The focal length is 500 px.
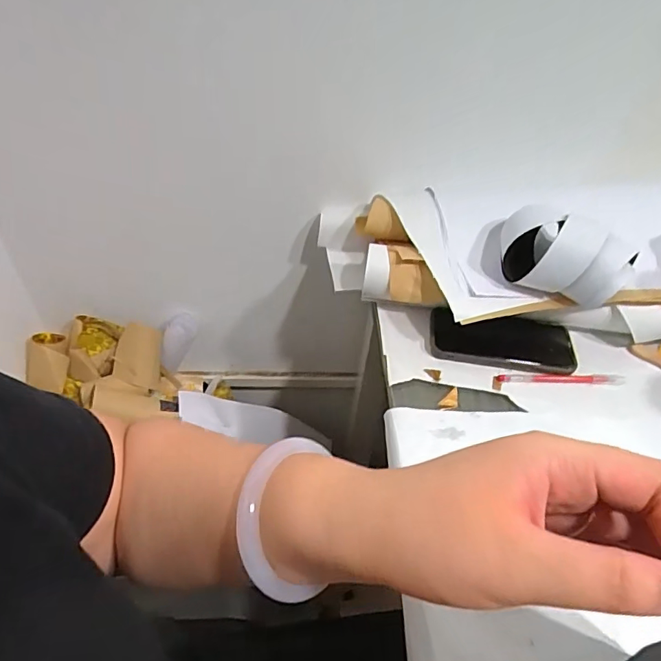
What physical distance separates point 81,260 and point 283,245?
30.2 centimetres

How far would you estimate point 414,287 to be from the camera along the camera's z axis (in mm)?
583

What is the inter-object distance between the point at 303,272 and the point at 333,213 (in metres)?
0.124

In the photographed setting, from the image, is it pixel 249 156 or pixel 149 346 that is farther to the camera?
pixel 149 346

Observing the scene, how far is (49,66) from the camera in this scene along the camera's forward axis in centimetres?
42.5

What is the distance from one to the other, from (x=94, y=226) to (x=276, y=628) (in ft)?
1.812

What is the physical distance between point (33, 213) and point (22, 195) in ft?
0.107

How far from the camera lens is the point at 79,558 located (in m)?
0.233

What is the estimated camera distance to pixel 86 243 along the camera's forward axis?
70.5cm

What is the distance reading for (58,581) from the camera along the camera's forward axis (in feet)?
0.699

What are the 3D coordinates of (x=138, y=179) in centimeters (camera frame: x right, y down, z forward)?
(-22.3, -17.6, 57.9)

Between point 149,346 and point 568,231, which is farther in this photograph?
point 149,346

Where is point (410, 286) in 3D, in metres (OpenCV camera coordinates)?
(0.093, -0.051, 0.584)

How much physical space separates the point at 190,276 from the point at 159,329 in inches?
5.11

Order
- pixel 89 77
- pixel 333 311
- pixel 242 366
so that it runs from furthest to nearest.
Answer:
1. pixel 242 366
2. pixel 333 311
3. pixel 89 77

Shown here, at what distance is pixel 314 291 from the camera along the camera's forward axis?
802 millimetres

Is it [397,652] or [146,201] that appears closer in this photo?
[397,652]

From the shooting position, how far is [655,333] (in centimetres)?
57.8

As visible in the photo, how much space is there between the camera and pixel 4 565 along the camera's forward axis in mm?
190

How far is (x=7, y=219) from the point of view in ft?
2.172

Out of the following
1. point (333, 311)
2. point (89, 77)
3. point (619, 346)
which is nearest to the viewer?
point (89, 77)

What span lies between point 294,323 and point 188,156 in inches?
14.59

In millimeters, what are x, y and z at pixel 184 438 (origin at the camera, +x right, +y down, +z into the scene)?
(-99, 73, 333)
